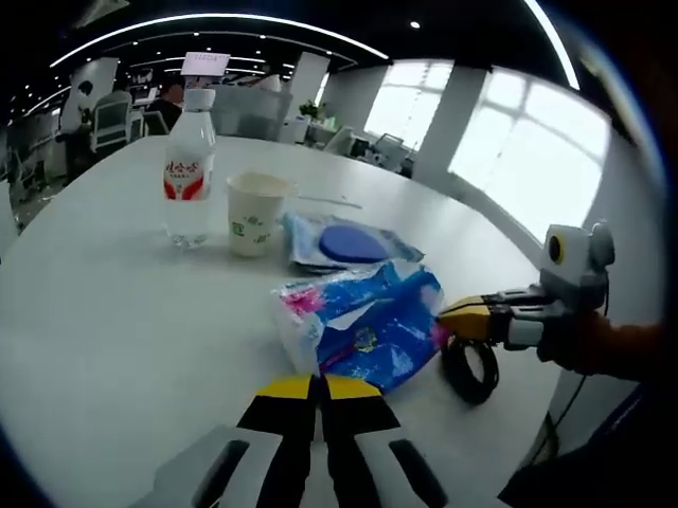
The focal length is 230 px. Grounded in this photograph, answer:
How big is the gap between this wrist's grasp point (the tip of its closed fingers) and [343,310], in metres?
0.028

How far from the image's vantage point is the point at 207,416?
11.6cm

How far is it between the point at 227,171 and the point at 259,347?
1.269ft

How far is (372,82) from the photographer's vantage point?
128.23 inches

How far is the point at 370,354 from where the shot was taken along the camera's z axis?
129 millimetres

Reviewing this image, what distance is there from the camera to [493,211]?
177.8cm

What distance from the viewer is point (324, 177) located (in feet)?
1.641

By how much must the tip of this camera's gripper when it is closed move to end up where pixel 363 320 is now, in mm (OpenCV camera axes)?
(22, -19, 4)

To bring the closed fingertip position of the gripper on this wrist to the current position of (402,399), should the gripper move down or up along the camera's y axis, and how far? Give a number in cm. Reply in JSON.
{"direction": "down", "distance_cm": 6.4}

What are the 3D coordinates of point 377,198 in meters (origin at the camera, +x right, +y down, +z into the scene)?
(0.106, -0.156, 0.486)

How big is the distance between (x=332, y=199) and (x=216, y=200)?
8.26 inches

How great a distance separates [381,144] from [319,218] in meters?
2.740

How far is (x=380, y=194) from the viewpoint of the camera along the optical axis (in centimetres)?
51.6

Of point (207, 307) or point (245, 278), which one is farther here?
point (245, 278)

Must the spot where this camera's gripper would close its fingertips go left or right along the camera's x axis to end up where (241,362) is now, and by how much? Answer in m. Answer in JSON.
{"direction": "left", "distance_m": 0.069}

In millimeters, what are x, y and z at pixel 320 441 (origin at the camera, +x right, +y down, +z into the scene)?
(-7, 122, 122)

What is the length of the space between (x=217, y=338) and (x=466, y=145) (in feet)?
9.521

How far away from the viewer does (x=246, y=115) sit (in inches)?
33.08

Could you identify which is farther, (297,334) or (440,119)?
(440,119)

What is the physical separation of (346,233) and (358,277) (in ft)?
0.603

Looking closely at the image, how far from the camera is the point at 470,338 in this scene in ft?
0.491

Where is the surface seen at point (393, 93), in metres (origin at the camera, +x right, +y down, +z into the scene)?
(1.078, -2.983, 2.895)

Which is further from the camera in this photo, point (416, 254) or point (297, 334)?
point (416, 254)

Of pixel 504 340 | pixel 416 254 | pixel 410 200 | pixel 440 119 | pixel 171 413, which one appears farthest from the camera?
pixel 440 119

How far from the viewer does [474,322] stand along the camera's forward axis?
148 mm

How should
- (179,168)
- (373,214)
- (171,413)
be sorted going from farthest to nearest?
(373,214) > (179,168) > (171,413)

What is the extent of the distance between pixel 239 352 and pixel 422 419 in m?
0.166
